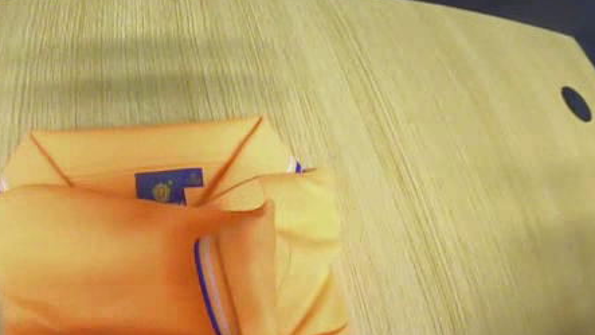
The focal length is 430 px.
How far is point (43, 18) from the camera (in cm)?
30.4
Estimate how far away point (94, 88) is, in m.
0.282
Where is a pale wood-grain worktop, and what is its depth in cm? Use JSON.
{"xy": [478, 242], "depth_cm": 29.2}
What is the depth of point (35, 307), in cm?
20.4
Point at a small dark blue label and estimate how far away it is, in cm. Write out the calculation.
Position in the image: (168, 184)
Edge pixels: (136, 190), (203, 184)
Size in pixels = √((203 - 136)² + (190 - 184)²) = 67 px
Actual size ≈ 4.1 cm
Distance from the camera = focal length · actual size / size in pixels = 430 · 4.1 / 67 = 26.3 cm
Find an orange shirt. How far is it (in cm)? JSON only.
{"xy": [129, 296], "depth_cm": 21.1}
